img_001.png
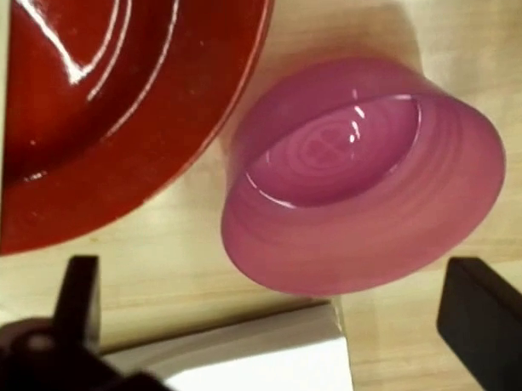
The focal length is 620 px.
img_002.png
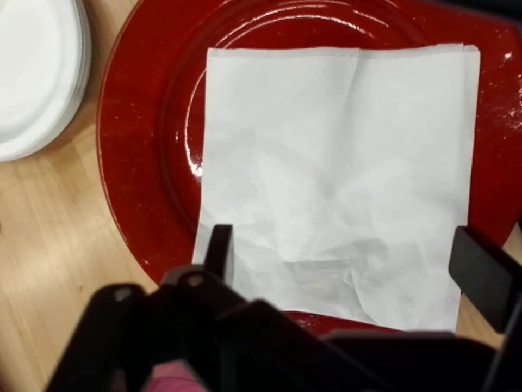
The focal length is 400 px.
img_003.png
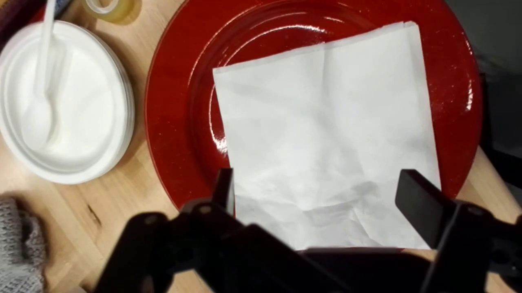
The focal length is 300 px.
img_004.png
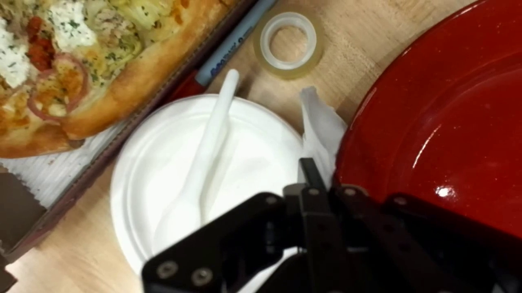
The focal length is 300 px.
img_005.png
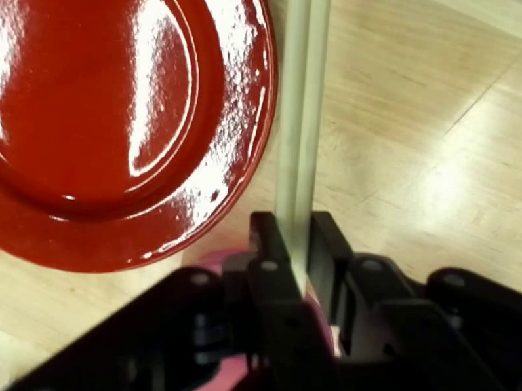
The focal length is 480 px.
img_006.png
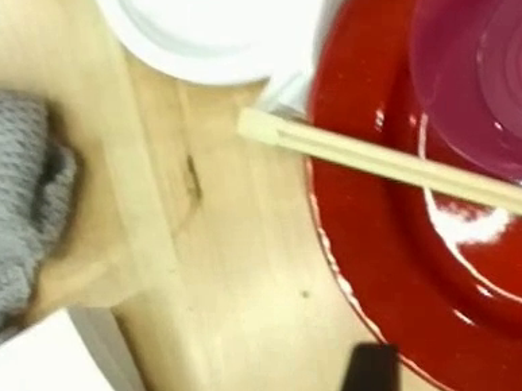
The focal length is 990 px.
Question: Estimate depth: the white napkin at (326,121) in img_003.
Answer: ~24.5 cm.

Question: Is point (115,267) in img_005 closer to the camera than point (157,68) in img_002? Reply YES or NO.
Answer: NO.

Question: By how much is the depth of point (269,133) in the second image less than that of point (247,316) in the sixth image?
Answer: 26.9 cm.

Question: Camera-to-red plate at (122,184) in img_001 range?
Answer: ~26.1 cm.

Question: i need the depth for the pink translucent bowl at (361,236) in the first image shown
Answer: ~32.9 cm.

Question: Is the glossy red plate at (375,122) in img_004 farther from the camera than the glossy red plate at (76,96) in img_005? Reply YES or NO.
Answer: NO.

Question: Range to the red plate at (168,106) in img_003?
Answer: ~26.3 cm.

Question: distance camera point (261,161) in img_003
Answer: ~26.2 cm.

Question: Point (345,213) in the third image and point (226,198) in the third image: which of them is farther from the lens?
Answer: Point (345,213) in the third image.

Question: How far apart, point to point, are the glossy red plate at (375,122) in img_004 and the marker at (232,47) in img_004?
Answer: ~10.7 cm.

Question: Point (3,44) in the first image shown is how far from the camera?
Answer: ~21.5 cm.

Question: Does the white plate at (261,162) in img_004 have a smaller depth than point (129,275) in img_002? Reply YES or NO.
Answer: YES.

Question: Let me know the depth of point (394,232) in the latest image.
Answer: ~46.5 cm.

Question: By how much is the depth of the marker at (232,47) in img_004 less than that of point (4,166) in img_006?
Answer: 35.0 cm.

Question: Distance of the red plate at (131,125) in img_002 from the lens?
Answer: ~26.4 cm.

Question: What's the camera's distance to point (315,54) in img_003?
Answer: ~23.7 cm.

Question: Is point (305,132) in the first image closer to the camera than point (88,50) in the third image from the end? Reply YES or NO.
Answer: NO.

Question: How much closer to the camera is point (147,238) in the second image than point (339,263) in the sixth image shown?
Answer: 19.9 cm.

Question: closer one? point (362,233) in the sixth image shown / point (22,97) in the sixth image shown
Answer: Point (362,233) in the sixth image shown.

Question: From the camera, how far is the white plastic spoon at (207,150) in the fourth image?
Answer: ~21.0 cm.

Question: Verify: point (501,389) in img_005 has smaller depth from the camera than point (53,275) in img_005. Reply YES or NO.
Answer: YES.

